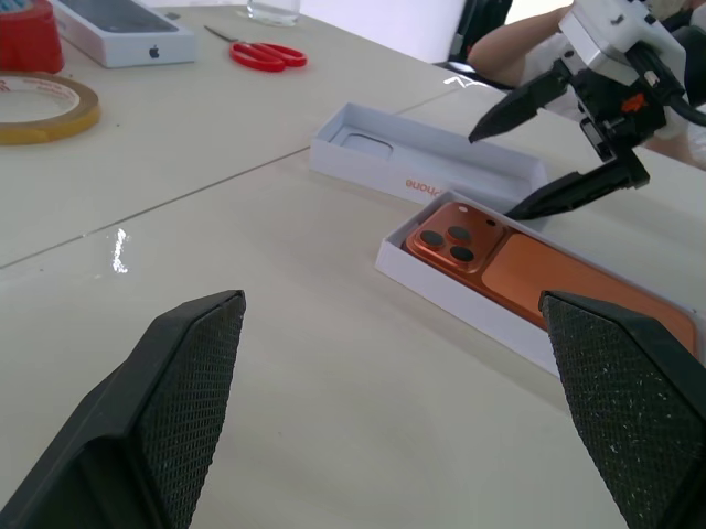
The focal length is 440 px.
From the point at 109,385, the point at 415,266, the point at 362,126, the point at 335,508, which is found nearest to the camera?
the point at 109,385

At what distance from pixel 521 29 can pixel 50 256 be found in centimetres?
99.3

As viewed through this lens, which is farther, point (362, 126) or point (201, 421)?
point (362, 126)

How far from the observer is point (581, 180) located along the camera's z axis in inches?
11.00

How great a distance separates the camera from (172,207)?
26.0cm

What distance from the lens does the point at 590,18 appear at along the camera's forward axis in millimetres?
232

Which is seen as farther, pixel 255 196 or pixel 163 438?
pixel 255 196

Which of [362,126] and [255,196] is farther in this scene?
[362,126]

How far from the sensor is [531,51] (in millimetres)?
936

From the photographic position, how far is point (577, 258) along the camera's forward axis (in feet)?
0.871

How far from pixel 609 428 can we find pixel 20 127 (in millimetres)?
352

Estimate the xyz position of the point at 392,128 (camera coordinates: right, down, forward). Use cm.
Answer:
(3.6, -12.6, 39.7)

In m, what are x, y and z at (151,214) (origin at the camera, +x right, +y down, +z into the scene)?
(-0.117, -0.030, 0.252)

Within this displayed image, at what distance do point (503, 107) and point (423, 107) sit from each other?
188 millimetres

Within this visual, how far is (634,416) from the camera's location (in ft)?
0.226

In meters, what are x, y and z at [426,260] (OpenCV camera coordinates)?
(0.040, -0.003, 0.237)

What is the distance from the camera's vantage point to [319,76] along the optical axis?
0.501 metres

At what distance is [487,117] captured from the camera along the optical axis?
1.084 feet

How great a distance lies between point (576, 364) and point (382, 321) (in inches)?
5.33

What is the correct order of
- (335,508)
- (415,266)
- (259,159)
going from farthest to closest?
(259,159) → (415,266) → (335,508)

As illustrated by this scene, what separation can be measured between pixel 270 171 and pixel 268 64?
0.744ft

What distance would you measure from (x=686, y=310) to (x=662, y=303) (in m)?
0.014

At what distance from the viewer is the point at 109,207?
0.249 meters
